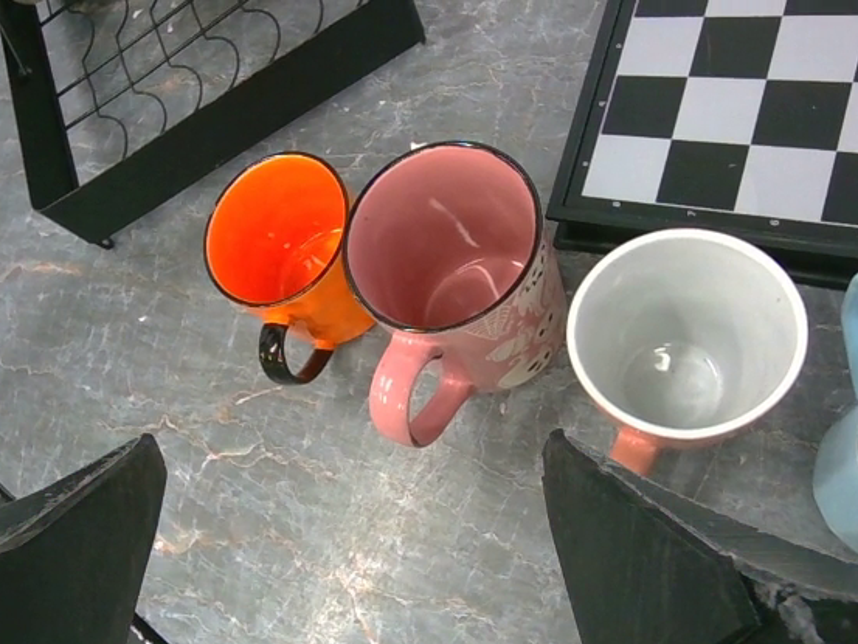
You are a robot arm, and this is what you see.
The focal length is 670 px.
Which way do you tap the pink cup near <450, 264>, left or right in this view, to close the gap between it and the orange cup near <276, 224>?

left

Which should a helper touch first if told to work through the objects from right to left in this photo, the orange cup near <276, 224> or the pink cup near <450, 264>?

the pink cup

